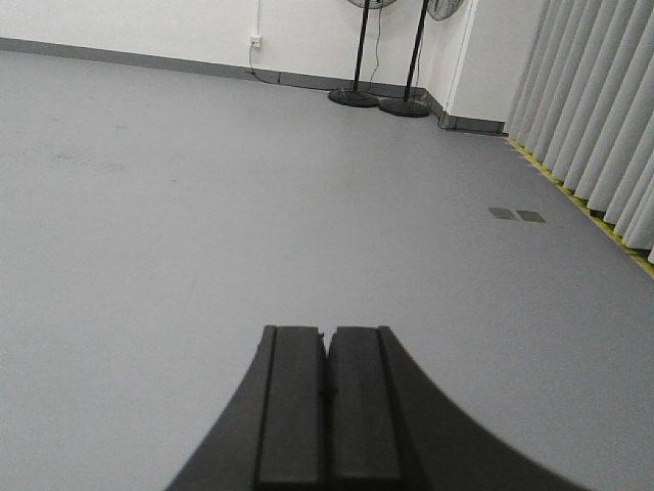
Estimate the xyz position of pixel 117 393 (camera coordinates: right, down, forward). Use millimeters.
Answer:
(-490, 385, 1186)

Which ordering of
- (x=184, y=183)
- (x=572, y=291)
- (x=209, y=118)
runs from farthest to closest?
1. (x=209, y=118)
2. (x=184, y=183)
3. (x=572, y=291)

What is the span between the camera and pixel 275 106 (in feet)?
11.090

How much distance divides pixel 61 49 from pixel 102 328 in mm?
3196

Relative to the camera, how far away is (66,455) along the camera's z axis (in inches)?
40.84

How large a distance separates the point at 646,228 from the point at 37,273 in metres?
2.271

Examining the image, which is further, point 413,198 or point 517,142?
point 517,142

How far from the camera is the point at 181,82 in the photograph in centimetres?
360.1

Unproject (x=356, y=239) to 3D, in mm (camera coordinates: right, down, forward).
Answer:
(117, 41, 1949)

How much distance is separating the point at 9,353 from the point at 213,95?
8.117ft

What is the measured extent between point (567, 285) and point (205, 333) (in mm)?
1306

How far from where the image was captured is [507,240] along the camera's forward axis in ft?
6.895

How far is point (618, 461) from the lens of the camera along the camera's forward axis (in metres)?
1.197

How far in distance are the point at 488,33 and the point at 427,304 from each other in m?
2.185

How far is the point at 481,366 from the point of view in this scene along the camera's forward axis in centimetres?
142.3

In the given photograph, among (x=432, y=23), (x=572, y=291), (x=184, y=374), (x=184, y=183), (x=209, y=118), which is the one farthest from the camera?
(x=432, y=23)

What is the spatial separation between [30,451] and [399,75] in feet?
11.462

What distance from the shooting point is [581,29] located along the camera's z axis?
2.588 m

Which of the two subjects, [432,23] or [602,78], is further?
[432,23]

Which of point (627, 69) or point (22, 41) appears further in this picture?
point (22, 41)

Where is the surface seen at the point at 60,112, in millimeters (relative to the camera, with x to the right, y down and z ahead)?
(-1448, -641, 2765)

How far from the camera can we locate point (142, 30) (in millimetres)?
3735

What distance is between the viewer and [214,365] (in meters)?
1.297
